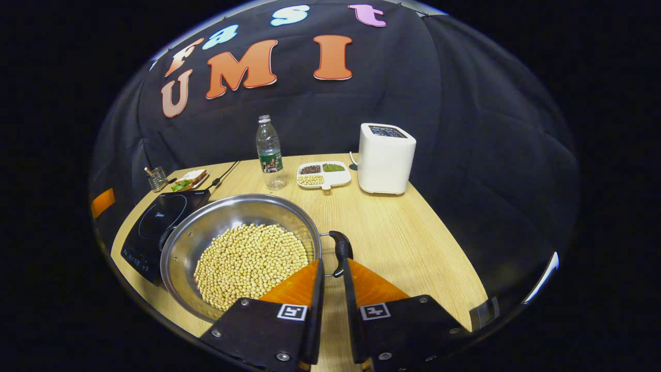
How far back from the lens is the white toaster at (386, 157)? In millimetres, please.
The depth is 345 millimetres.
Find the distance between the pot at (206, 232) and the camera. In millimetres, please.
About 236 millimetres.
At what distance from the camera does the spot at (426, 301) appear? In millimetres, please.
The spot at (426, 301) sits about 58 millimetres away.
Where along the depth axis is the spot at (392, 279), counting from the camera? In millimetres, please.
Depth: 209 millimetres.
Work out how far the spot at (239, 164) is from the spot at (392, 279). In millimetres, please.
Around 703 millimetres, point to point.
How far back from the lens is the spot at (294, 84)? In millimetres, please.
Around 541 millimetres.
